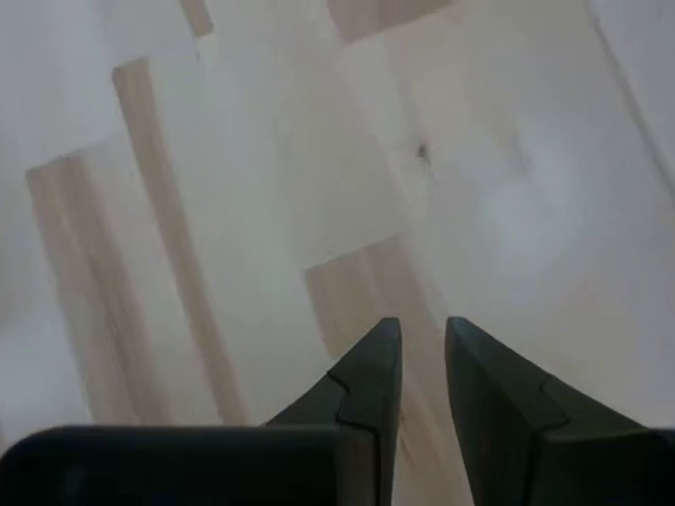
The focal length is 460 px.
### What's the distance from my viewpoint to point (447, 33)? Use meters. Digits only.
0.168

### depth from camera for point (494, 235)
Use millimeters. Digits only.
157

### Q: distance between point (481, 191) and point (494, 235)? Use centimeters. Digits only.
1.6

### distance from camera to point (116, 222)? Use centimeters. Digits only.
17.9

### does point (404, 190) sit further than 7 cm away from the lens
Yes

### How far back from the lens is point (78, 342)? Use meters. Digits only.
0.176

